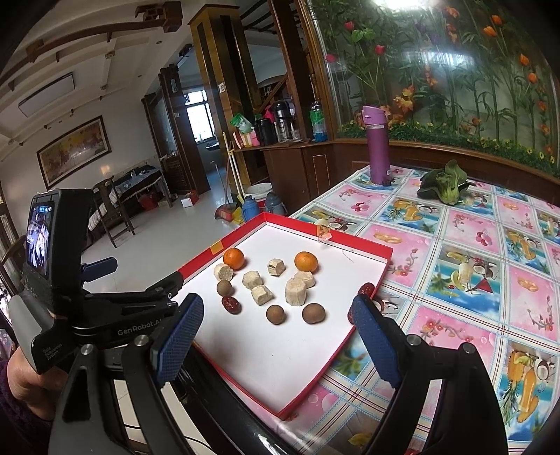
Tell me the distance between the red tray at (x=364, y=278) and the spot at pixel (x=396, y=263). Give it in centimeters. approx 6.2 centimeters
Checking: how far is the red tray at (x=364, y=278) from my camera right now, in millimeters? I'd estimate 271 millimeters.
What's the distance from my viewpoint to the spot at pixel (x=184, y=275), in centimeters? I'd say 32.1 centimeters.
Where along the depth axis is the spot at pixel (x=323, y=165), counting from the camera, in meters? I'd estimate 1.504 meters.
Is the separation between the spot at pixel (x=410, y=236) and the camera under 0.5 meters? Yes
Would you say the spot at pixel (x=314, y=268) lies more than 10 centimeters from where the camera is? Yes
